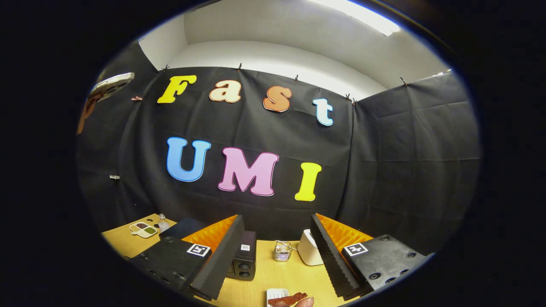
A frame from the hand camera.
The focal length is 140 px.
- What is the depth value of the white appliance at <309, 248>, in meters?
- 0.489 meters
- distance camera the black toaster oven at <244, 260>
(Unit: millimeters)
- 299 millimeters
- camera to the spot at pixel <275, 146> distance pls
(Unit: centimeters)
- 91.2 centimeters
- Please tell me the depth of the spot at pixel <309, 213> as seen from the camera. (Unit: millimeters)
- 911 millimeters
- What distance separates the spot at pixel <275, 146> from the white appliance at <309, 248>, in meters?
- 0.715 meters
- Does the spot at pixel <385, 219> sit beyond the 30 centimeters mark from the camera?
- yes
